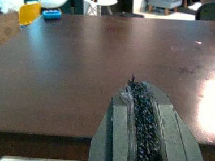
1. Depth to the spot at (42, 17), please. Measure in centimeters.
83.0 cm
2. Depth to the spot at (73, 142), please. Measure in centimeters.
27.9 cm
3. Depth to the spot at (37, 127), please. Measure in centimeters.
28.2 cm
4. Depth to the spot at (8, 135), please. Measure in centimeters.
28.3 cm
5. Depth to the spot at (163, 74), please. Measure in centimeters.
41.3 cm
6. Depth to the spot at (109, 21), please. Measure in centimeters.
84.5 cm
